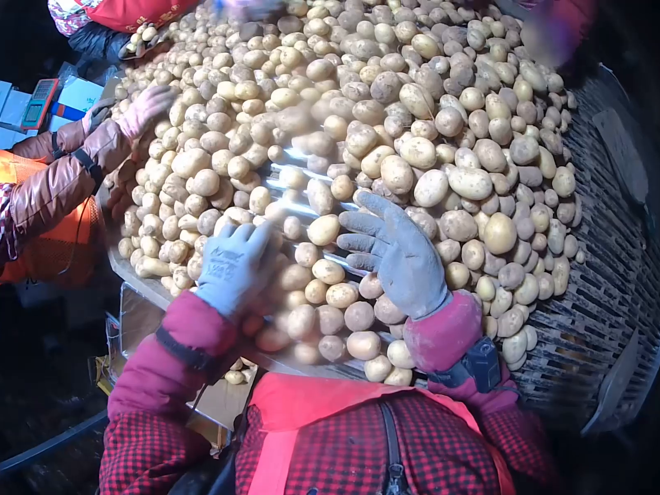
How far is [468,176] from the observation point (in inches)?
11.11

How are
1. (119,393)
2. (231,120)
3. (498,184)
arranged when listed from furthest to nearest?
(231,120) → (498,184) → (119,393)

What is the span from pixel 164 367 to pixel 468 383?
369 millimetres

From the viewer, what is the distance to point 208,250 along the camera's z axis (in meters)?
0.310

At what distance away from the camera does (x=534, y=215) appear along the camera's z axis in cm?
27.7

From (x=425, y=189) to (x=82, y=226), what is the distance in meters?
0.730

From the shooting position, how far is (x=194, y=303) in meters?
0.271

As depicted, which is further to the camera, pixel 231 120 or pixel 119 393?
pixel 231 120

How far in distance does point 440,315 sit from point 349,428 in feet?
0.506

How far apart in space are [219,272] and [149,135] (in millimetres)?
393

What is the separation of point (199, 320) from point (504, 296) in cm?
41.2

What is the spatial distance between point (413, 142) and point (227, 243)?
0.905 feet

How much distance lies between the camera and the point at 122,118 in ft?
1.117

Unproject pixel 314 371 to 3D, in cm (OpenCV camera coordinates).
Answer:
(-2.1, 20.2, 37.8)

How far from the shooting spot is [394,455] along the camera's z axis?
0.127 m

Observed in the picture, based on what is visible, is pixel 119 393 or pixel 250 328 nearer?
pixel 119 393

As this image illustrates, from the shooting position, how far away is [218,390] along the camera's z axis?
0.579 metres

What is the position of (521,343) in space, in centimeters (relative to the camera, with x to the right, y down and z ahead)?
(31.4, 15.0, 30.0)

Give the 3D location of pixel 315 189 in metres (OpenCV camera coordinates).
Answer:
(-0.020, -0.087, 0.375)

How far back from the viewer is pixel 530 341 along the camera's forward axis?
1.027ft

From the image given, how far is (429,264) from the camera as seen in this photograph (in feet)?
0.807

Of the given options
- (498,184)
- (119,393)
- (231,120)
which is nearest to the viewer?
(119,393)

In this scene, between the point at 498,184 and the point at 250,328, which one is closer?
the point at 498,184
